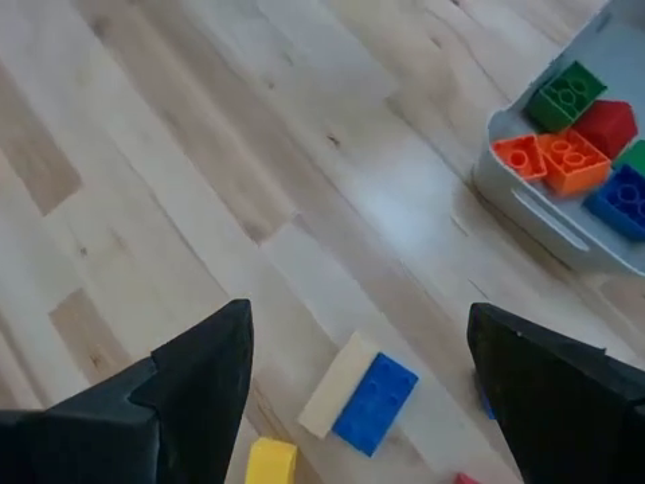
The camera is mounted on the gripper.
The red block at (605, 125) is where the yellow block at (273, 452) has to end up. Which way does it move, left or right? Right
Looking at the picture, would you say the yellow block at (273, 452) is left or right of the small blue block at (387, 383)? Left
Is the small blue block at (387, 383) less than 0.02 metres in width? Nope
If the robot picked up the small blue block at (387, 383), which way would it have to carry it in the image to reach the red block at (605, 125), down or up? Up
